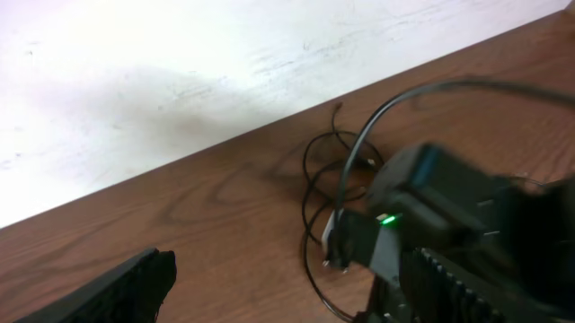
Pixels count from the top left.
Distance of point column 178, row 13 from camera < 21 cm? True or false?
false
